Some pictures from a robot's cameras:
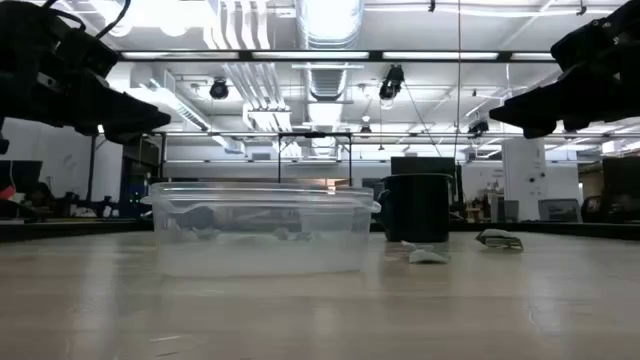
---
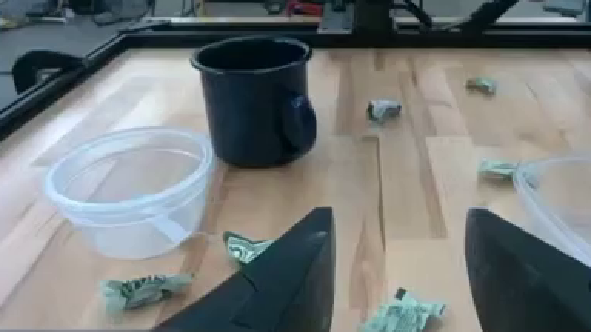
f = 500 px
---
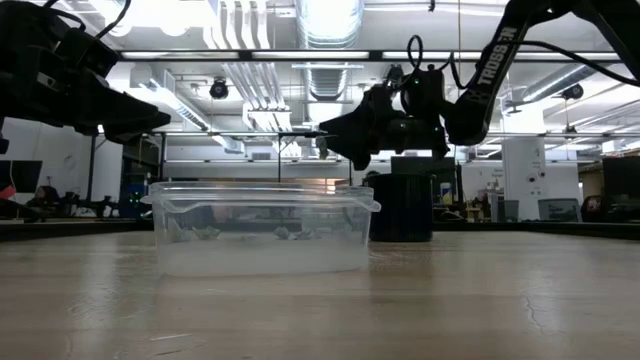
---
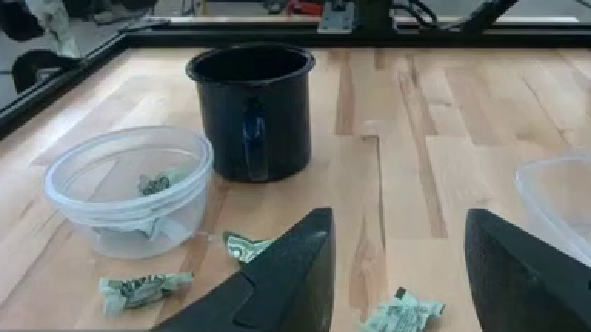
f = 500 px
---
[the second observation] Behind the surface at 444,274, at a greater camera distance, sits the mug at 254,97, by 0.106 meters.
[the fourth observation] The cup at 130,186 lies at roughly 0.419 meters from the camera.
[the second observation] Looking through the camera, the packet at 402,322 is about 0.259 meters away.
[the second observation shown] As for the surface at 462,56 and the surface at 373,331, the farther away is the surface at 462,56.
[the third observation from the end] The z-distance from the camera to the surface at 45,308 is 0.293 meters.
